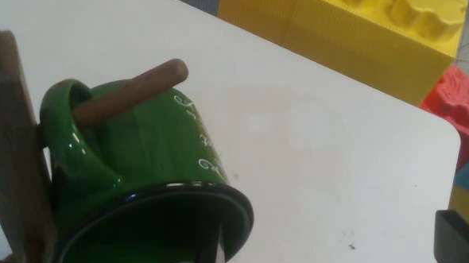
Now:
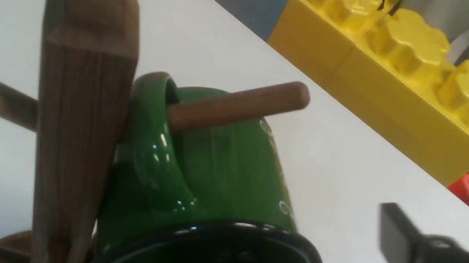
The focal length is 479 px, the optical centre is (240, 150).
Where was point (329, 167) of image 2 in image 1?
[294, 114]
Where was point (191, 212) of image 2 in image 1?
[120, 187]
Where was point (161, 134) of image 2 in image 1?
[73, 133]
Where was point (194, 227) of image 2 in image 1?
[124, 199]
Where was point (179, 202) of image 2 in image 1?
[107, 184]
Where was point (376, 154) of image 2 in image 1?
[336, 90]
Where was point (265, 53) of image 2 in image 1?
[209, 23]
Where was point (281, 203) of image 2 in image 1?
[200, 160]
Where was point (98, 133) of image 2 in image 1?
[18, 147]
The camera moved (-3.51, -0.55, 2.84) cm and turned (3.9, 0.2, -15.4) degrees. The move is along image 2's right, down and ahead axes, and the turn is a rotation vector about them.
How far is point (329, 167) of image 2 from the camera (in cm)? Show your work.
In image 1: (294, 114)
Lens distortion: small
Corrected for the turn = (294, 114) rotated by (-3.9, -0.2, 15.4) degrees = (295, 162)
Disparity in x = 295 - 329 = -34 px
Pixels from centre = 295 - 240 = 55 px
Depth = (focal length * move right - pixels from centre * move ahead) / disparity = (479 * (-3.51) - 55 * 2.84) / (-34) = (-1681.29 - 156.2) / (-34) = -1837.49 / (-34) = 54.0 cm
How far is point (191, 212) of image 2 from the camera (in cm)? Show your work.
In image 1: (120, 187)
Lens distortion: small
Corrected for the turn = (120, 187) rotated by (-3.9, -0.2, 15.4) degrees = (108, 186)
Disparity in x = 108 - 191 = -83 px
Pixels from centre = 108 - 240 = -132 px
Depth = (focal length * move right - pixels from centre * move ahead) / disparity = (479 * (-3.51) - (-132) * 2.84) / (-83) = (-1681.29 - (-374.88)) / (-83) = -1306.41 / (-83) = 15.7 cm
